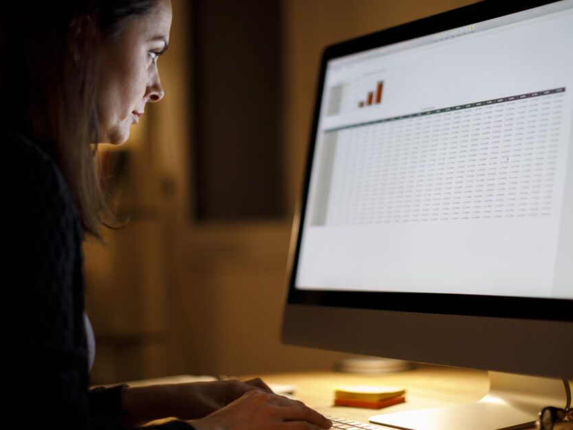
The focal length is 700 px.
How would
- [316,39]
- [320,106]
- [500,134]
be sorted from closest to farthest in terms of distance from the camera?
1. [500,134]
2. [320,106]
3. [316,39]

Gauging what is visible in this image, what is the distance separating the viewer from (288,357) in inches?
102

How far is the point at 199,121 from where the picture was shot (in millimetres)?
2879

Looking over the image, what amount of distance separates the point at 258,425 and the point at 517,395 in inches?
14.0

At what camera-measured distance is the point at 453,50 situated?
0.94 m

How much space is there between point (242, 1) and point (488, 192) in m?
2.24

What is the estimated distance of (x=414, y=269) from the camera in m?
0.91

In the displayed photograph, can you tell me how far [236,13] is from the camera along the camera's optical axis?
287 centimetres

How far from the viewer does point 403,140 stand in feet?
3.17

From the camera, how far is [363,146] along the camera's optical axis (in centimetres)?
104

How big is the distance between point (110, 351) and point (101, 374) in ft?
0.32

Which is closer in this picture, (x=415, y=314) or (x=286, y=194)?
(x=415, y=314)

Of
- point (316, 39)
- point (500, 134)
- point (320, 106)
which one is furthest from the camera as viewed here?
point (316, 39)

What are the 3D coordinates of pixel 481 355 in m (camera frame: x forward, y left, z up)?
(0.79, -0.22, -0.16)

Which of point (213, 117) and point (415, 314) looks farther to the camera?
point (213, 117)

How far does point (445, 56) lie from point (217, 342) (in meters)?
2.04

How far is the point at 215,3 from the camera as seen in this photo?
2880 mm

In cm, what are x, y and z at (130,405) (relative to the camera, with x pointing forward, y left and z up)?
(89, 20, -24)

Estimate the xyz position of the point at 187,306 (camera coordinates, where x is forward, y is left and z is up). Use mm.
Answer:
(2848, 403, -375)

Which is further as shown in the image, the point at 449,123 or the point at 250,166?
the point at 250,166

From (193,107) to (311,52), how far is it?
1.80ft

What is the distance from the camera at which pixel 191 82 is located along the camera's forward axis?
281cm

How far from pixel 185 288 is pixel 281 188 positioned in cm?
57
